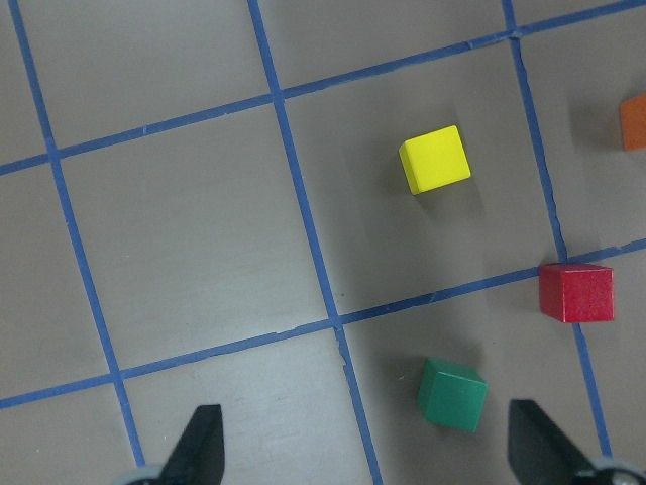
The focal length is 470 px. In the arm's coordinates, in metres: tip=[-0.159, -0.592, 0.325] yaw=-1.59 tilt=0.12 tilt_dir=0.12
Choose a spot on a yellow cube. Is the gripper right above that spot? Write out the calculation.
Yellow cube: pixel (434, 157)
Where the gripper would land: (346, 301)
Gap right in the picture ≈ 0.081 m
Gap up in the picture ≈ 0.136 m
Picture right, in the arm's axes = (cos(yaw), sin(yaw)) = (cos(-1.59), sin(-1.59)) = (-0.019, -1.000)
Picture up, in the arm's axes = (-sin(yaw), cos(yaw)) = (1.000, -0.019)
Move = gap right × picture right + gap up × picture up = 0.081 × (-0.019, -1.000) + 0.136 × (1.000, -0.019) = (0.134, -0.084) m
Target = tip + move = (-0.159, -0.592) + (0.134, -0.084) = (-0.025, -0.676) m
Length of the move = √(0.134² + (-0.084)²) = 0.158 m
Lined up (within 0.02 m)? 0.158 ≥ 0.02, so no
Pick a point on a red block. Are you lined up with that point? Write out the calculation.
Red block: pixel (577, 293)
Where the gripper would land: (346, 301)
Gap right in the picture ≈ 0.211 m
Gap up in the picture ≈ 0.010 m
Picture right, in the arm's axes = (cos(yaw), sin(yaw)) = (cos(-1.59), sin(-1.59)) = (-0.019, -1.000)
Picture up, in the arm's axes = (-sin(yaw), cos(yaw)) = (1.000, -0.019)
Move = gap right × picture right + gap up × picture up = 0.211 × (-0.019, -1.000) + 0.010 × (1.000, -0.019) = (0.006, -0.211) m
Target = tip + move = (-0.159, -0.592) + (0.006, -0.211) = (-0.153, -0.803) m
Length of the move = √(0.006² + (-0.211)²) = 0.211 m
Lined up (within 0.02 m)? 0.211 ≥ 0.02, so no
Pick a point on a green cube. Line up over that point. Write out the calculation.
Green cube: pixel (451, 391)
Where the gripper would land: (346, 301)
Gap right in the picture ≈ 0.096 m
Gap up in the picture ≈ -0.079 m
Picture right, in the arm's axes = (cos(yaw), sin(yaw)) = (cos(-1.59), sin(-1.59)) = (-0.019, -1.000)
Picture up, in the arm's axes = (-sin(yaw), cos(yaw)) = (1.000, -0.019)
Move = gap right × picture right + gap up × picture up = 0.096 × (-0.019, -1.000) + (-0.079) × (1.000, -0.019) = (-0.081, -0.094) m
Target = tip + move = (-0.159, -0.592) + (-0.081, -0.094) = (-0.240, -0.686) m
Length of the move = √((-0.081)² + (-0.094)²) = 0.124 m
Already lined up (within 0.02 m)? 0.124 ≥ 0.02, so no
